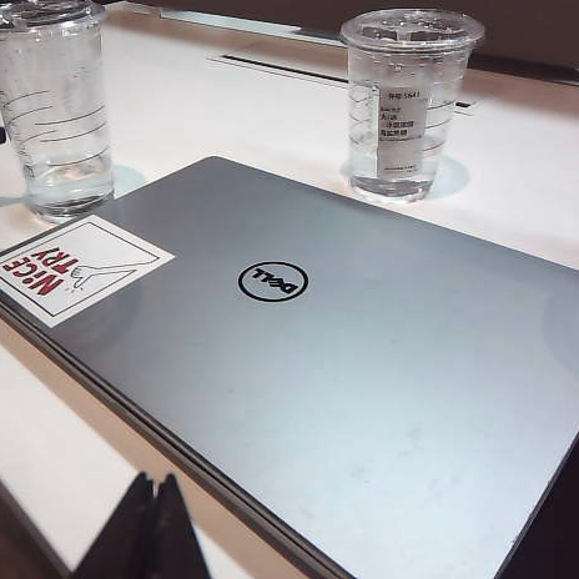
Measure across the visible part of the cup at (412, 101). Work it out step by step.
Actual size ≈ 13.4 cm
Endpoints: (412, 9), (412, 200)
Size in the image = 200 - 9 = 191 px
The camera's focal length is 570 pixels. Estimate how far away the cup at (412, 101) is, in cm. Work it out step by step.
Depth = focal length · actual size / size in the image = 570 · 13.4 / 191 = 40.0 cm
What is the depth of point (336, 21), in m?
0.795
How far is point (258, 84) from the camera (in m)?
0.700
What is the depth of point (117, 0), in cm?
117.3
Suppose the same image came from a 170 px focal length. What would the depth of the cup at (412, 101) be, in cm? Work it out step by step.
Depth = focal length · actual size / size in the image = 170 · 13.4 / 191 = 11.9 cm
